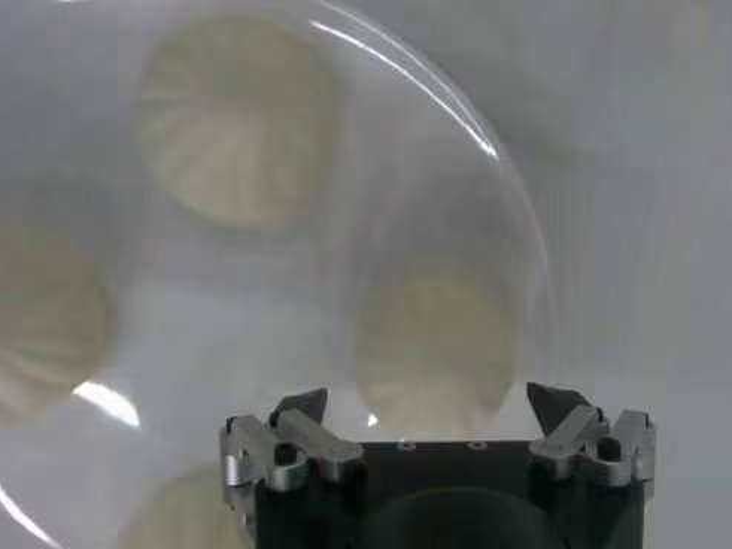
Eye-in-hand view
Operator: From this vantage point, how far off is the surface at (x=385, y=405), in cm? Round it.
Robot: 25 cm
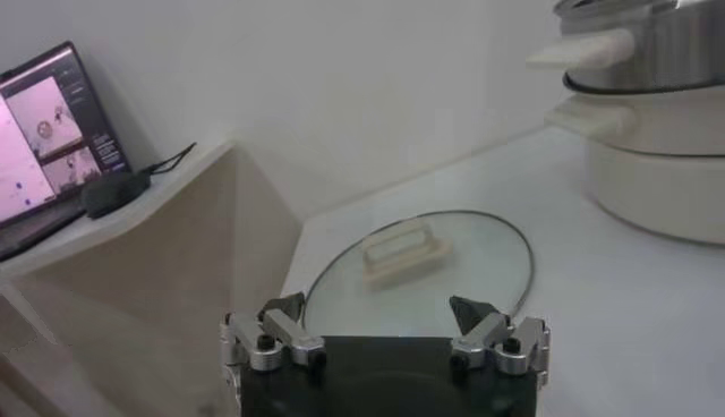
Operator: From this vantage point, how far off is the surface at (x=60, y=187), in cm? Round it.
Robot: 67 cm
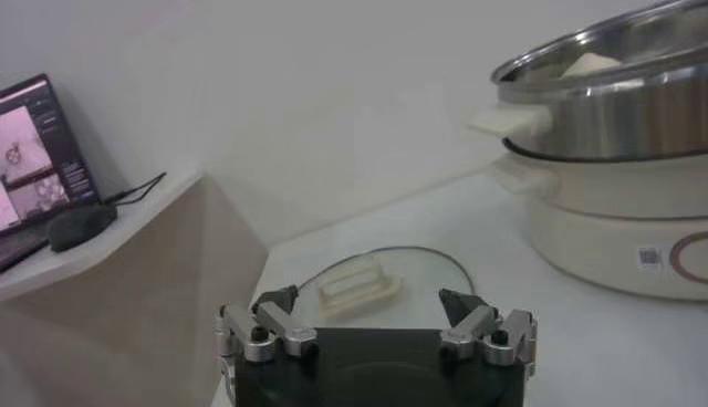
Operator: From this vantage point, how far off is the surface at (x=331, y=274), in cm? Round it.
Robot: 56 cm
